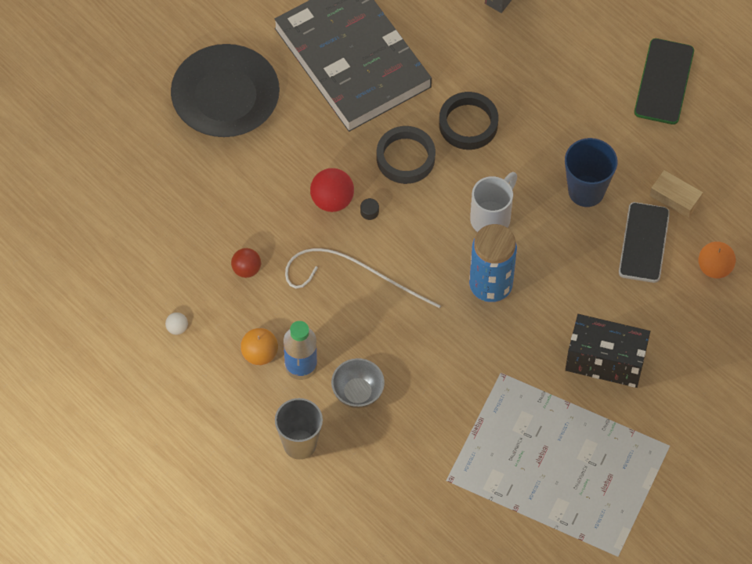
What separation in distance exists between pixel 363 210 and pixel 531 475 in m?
0.539

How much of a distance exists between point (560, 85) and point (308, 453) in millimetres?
813

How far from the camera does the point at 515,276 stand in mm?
4445

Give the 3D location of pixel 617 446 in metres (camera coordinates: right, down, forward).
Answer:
(0.386, 0.263, 4.306)

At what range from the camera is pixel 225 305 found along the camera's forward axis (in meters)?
4.417

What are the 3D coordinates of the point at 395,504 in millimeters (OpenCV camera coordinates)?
(32, 352, 4259)

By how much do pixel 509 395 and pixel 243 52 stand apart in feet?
2.547

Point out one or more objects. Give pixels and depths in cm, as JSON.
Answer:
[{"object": "bottle", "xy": [300, 351], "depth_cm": 427.0}, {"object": "block", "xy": [676, 193], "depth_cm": 448.6}]

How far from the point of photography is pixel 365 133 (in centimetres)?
456.7

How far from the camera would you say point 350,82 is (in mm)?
4576

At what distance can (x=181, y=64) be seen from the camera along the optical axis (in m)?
4.604

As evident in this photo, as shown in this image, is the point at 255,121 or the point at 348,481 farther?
the point at 255,121

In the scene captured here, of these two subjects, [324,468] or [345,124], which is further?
[345,124]

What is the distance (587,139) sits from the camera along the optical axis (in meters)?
4.446

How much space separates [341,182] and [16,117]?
581 millimetres

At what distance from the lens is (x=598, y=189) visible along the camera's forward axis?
14.559ft

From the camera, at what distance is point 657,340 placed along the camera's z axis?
172.96 inches
